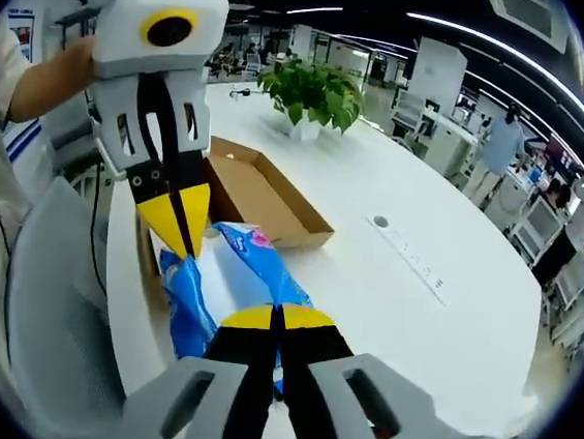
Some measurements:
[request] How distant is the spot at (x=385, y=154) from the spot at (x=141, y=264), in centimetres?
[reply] About 88.8 cm.
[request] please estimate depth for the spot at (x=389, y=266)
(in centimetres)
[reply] Roughly 40.9 cm from the viewpoint.
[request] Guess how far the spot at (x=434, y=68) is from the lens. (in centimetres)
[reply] It's about 335.7 cm away.
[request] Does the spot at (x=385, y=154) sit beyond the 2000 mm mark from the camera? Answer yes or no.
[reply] No
